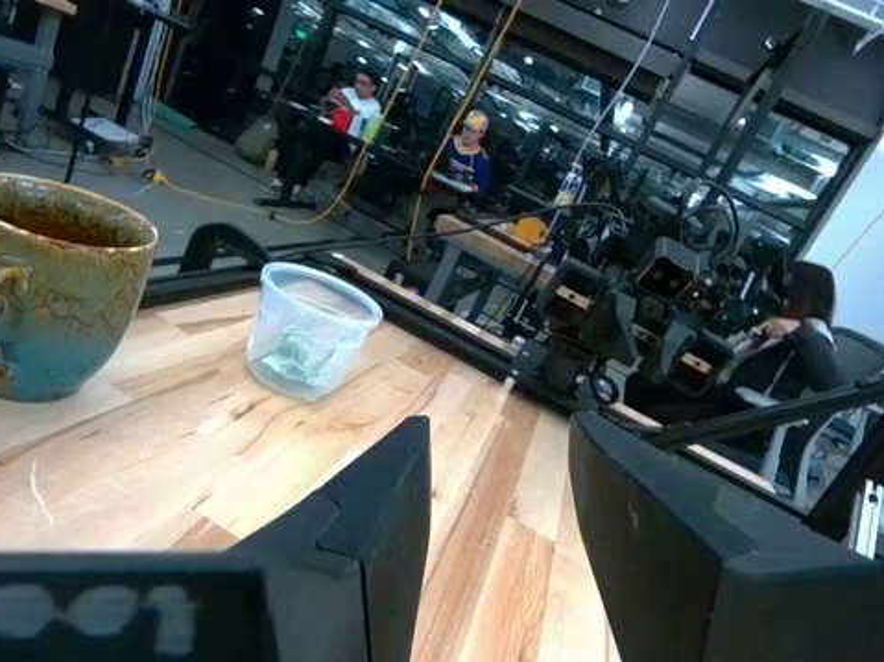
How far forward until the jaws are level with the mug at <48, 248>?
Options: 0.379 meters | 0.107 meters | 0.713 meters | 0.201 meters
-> 0.201 meters
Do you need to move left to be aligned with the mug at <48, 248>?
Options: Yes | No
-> Yes
